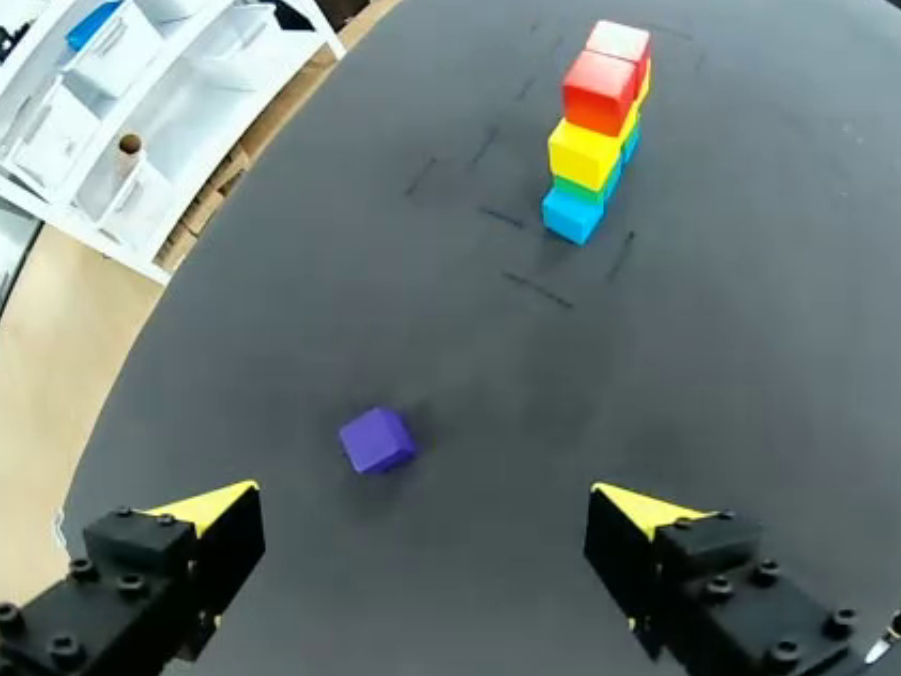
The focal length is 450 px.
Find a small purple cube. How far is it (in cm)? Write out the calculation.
Position in the image: (375, 439)
Opposite edges: (364, 415), (389, 467)
Apparent size = sqrt((389 - 364)^2 + (467 - 415)^2) = 58 px
True size: about 3.4 cm
Depth = focal length * true size / apparent size = 450 * 3.4 / 58 = 26.4 cm
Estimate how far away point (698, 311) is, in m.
0.245
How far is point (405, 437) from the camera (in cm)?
27.3
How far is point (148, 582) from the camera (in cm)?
5.7
